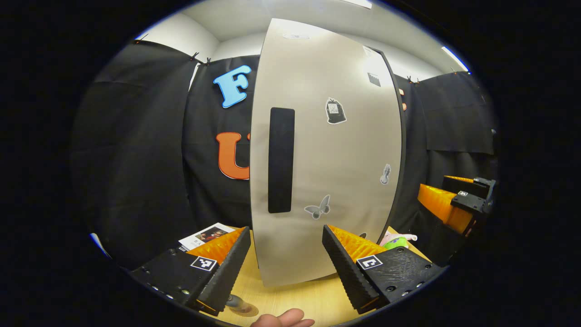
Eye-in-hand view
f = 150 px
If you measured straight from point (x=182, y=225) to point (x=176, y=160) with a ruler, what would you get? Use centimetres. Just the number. 47.6
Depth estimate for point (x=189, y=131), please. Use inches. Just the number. 28.0
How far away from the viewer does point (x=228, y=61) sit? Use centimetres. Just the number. 72.5
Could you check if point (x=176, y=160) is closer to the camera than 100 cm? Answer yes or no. yes
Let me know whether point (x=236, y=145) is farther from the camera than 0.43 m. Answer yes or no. yes
